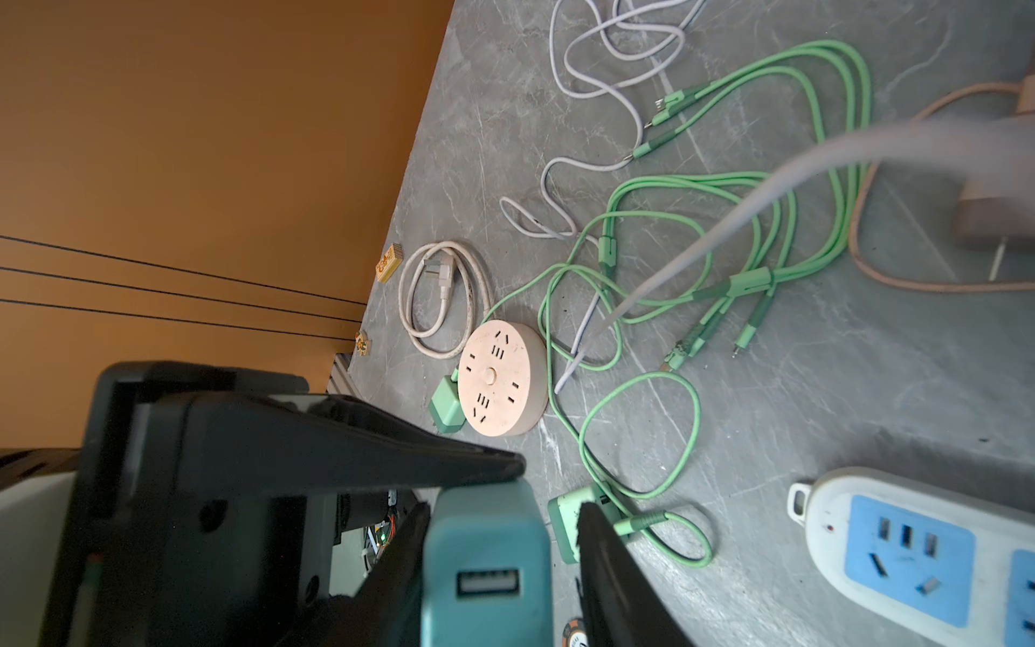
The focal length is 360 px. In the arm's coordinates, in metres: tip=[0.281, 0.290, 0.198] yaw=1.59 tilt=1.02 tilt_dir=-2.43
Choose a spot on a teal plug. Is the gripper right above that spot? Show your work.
Teal plug: at (482, 522)
Going straight down, the gripper lands at: (726, 464)
Gap right in the image: about 0.013 m (measured parallel to the ground, though from here the point appears left of the landing spot)
Gap up in the image: about 0.006 m (measured parallel to the ground, though from here the point appears below the landing spot)
Image right, in the arm's axes = (cos(yaw), sin(yaw)) = (cos(1.59), sin(1.59)) = (-0.019, 1.000)
Image up, in the arm's axes = (-sin(yaw), cos(yaw)) = (-1.000, -0.019)
Move = gap right * image right + gap up * image up = 0.013 * (-0.019, 1.000) + 0.006 * (-1.000, -0.019) = (-0.006, 0.013) m
New position = tip + move = (0.281, 0.290) + (-0.006, 0.013) = (0.275, 0.303) m
Length of the move = sqrt((-0.006)^2 + 0.013^2) = 0.014 m
Lined up (within 0.02 m)? 0.014 < 0.02, so yes
